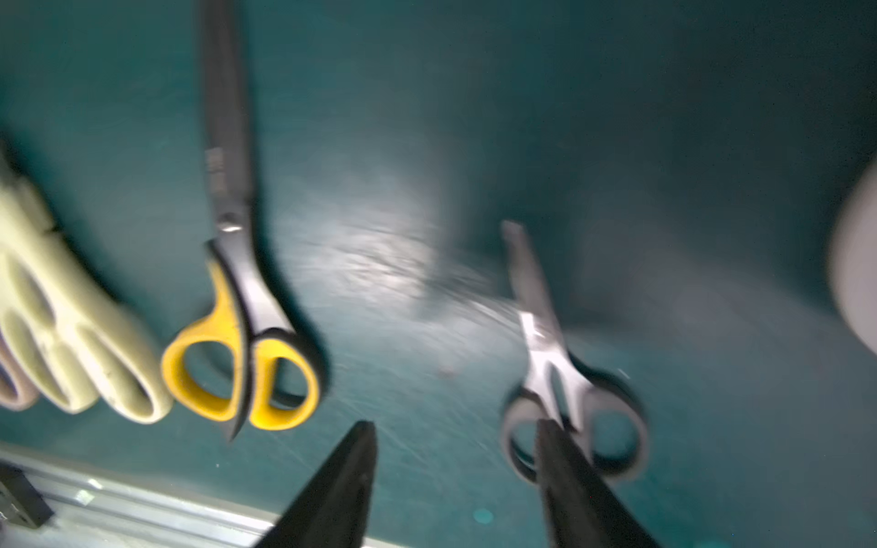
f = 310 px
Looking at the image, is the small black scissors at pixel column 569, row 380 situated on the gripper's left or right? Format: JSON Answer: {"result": "right"}
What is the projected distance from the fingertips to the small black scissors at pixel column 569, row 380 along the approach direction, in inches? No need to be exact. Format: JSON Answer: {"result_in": 1}
